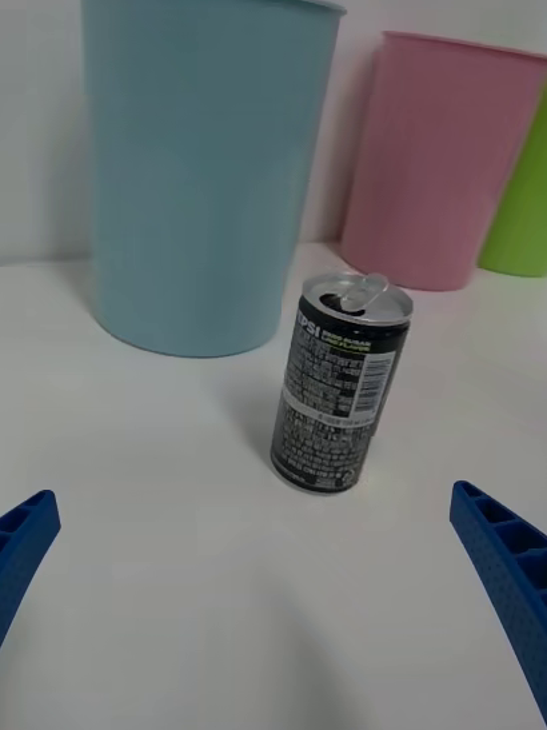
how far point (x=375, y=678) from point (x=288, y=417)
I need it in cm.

approx. 11.7 centimeters

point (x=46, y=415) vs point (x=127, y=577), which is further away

point (x=46, y=415)

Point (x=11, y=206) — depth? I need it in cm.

approx. 43.5 centimeters

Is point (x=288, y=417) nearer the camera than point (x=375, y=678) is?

no

